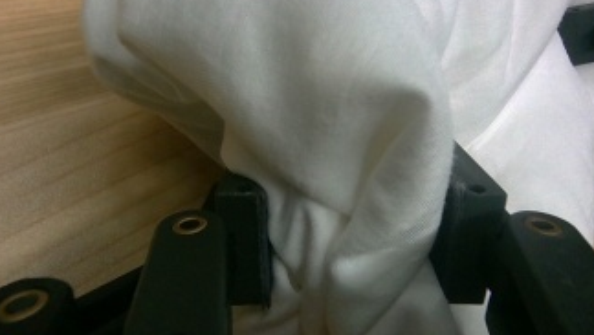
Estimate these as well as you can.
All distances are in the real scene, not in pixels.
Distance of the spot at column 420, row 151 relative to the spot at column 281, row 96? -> 26mm
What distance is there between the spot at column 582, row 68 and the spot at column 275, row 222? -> 164mm
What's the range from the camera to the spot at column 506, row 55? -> 98mm
